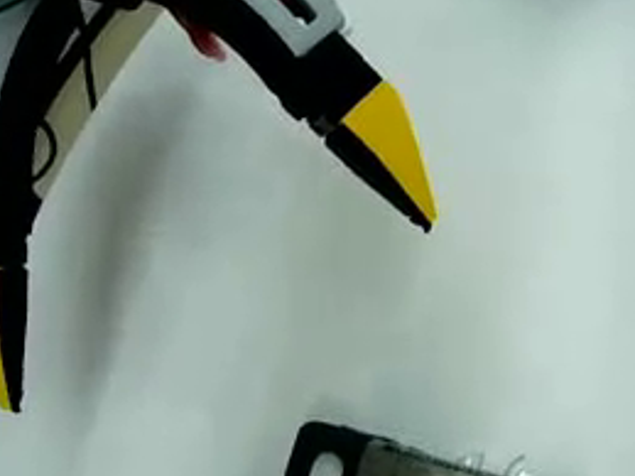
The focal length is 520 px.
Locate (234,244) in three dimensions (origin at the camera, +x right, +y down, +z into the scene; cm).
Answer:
(-3.6, 0.2, 22.5)

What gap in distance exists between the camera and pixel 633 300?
0.594 feet

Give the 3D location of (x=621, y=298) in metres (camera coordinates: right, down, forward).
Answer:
(0.121, 0.021, 0.183)

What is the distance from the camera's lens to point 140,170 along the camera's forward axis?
254 mm

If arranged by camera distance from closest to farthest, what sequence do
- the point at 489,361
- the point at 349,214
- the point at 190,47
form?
the point at 489,361
the point at 349,214
the point at 190,47

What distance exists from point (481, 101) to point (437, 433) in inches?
6.01

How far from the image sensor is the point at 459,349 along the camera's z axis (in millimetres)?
187

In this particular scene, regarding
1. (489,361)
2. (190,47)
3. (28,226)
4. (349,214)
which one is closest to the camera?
(28,226)

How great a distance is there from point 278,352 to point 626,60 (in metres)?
0.232

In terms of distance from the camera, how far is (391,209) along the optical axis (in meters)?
0.217

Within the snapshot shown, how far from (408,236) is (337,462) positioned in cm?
9.4

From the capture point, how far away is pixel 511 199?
210 mm

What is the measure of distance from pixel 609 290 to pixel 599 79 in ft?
0.381

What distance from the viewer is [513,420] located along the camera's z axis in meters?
0.172

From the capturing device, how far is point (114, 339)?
218mm

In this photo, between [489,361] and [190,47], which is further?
[190,47]

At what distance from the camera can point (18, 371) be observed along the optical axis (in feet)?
0.484

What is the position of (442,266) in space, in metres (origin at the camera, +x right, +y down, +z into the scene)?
(0.050, 0.011, 0.203)

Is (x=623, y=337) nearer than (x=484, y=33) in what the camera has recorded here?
Yes

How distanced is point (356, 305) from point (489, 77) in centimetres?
13.2

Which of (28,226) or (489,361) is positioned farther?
(489,361)

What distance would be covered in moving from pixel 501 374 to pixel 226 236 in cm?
12.9

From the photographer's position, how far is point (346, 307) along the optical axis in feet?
0.665
